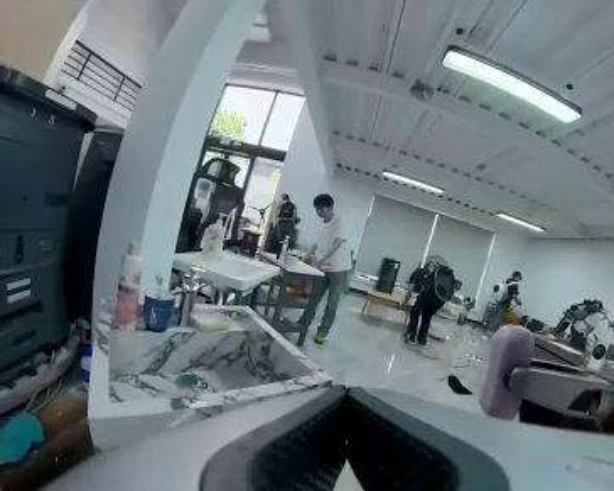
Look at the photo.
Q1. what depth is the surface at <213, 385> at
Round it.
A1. 0.6m

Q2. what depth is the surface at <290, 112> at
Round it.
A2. 5.7m

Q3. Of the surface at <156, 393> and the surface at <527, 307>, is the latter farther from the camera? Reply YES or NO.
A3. YES

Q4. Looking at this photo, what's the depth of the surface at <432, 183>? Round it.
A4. 4.0m

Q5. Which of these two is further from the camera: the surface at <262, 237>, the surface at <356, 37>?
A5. the surface at <262, 237>

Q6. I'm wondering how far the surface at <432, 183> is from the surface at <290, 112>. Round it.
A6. 3.7m

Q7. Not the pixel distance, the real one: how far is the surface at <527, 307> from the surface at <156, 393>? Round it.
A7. 5.9m

